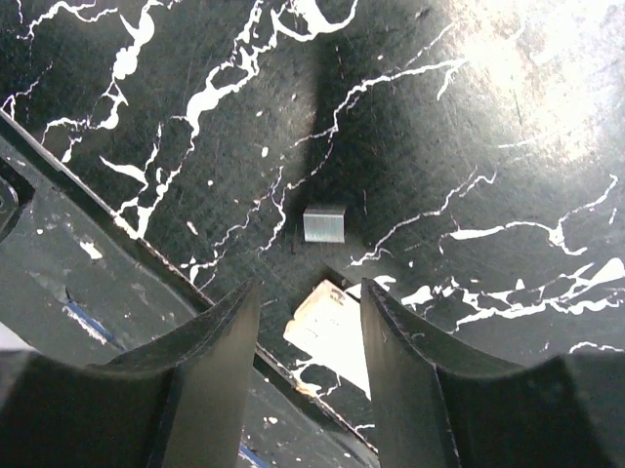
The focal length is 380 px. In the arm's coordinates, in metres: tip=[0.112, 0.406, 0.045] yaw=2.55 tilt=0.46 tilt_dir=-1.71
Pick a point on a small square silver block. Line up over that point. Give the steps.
Small square silver block: at (324, 221)
Where the gripper would land: (323, 254)
Offset right in the image ≈ 0.002 m
Offset up in the image ≈ 0.019 m
Image right, in the arm's axes = (cos(yaw), sin(yaw)) = (cos(2.55), sin(2.55)) = (-0.830, 0.558)
Image up, in the arm's axes = (-sin(yaw), cos(yaw)) = (-0.558, -0.830)
Move = offset right × image right + offset up × image up = 0.002 × (-0.830, 0.558) + 0.019 × (-0.558, -0.830) = (-0.012, -0.015) m
Target = tip + move = (0.112, 0.406) + (-0.012, -0.015) = (0.100, 0.391) m
Length of the move = √((-0.012)² + (-0.015)²) = 0.019 m
Already lined up (within 0.02 m)? 0.019 < 0.02, so yes
